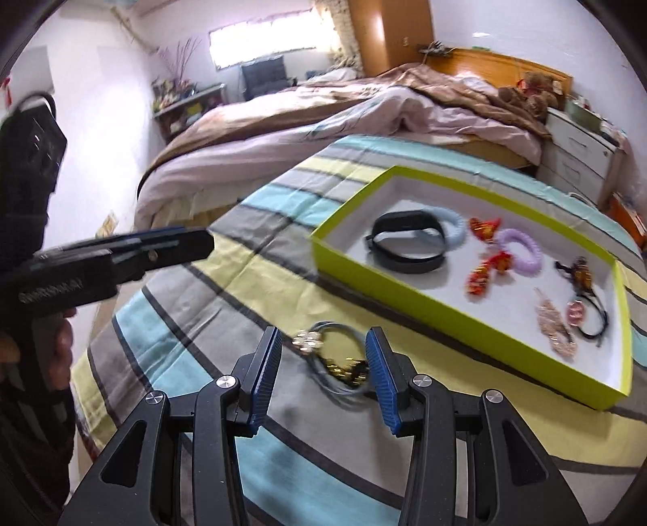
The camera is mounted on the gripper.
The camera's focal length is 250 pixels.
Q: Work out how far the spot at pixel <404, 429> is from the camera's viewpoint.
A: The camera is 6.4cm from the spot at pixel <404, 429>.
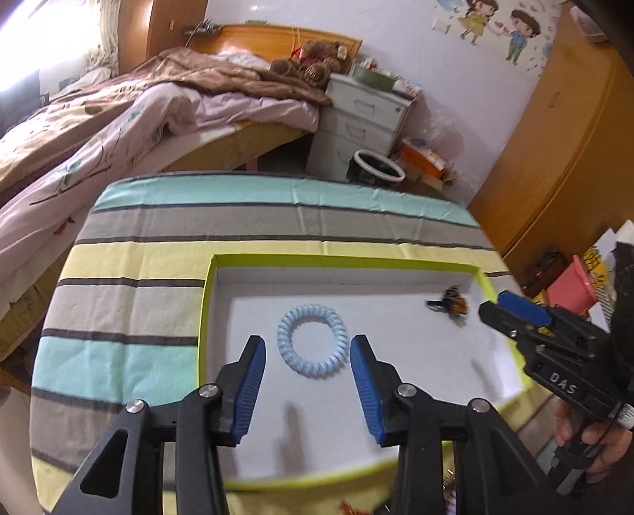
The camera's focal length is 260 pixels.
Q: Work out how far the spot at pixel <145, 131> is from the camera's viewpoint.
A: The camera is 43.5cm from the spot at pixel <145, 131>.
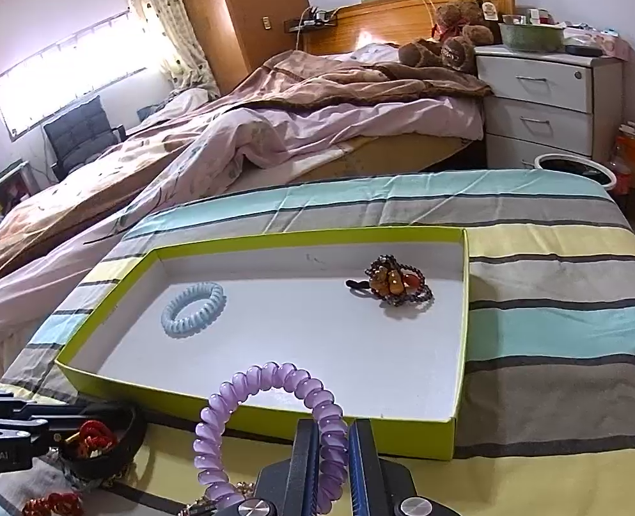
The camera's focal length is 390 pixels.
Q: Work out how far the spot at pixel <452, 22> is from the camera's viewpoint.
A: The camera is 124.7cm from the spot at pixel <452, 22>.
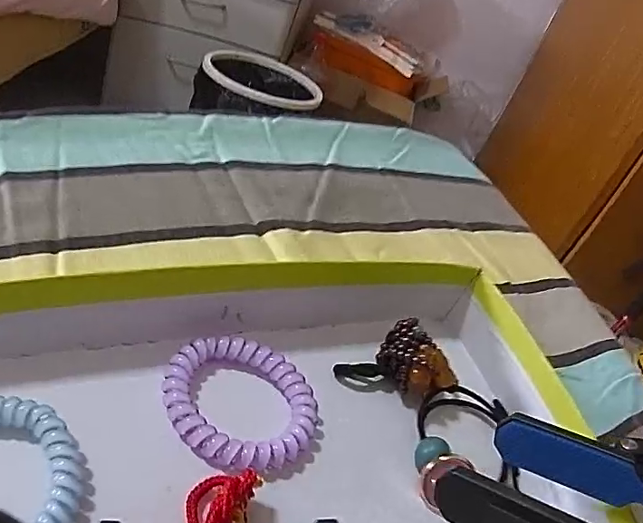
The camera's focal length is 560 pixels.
Q: Work out how far the spot at pixel <163, 156> is from the camera's viewpoint.
A: The camera is 28.2cm from the spot at pixel <163, 156>.
